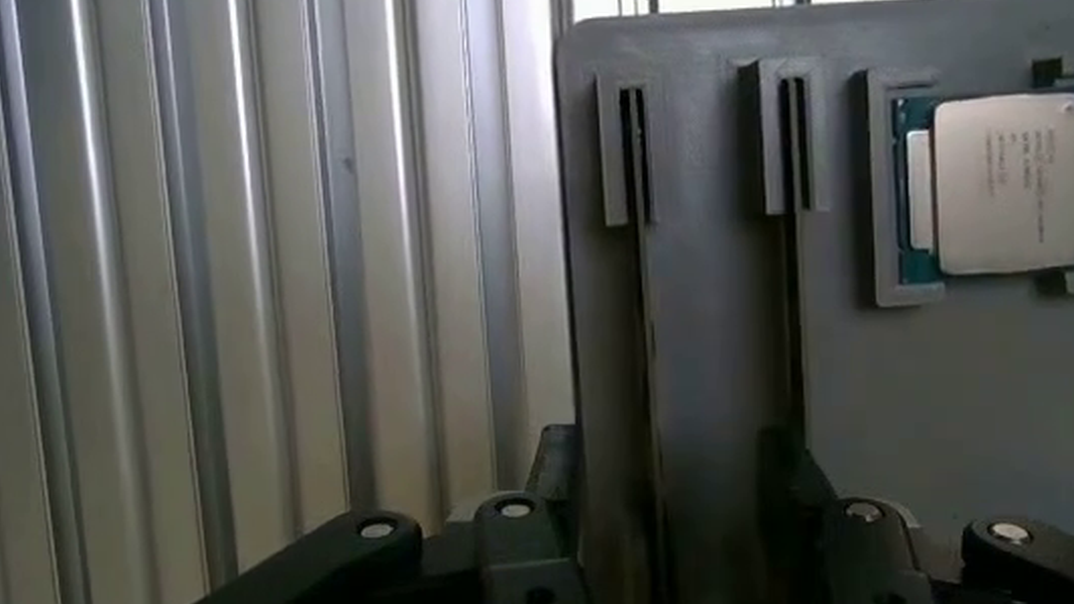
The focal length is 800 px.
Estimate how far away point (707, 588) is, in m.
0.21
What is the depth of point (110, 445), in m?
0.21
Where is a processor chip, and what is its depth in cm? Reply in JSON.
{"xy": [1008, 152], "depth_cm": 18.6}
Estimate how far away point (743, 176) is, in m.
0.20
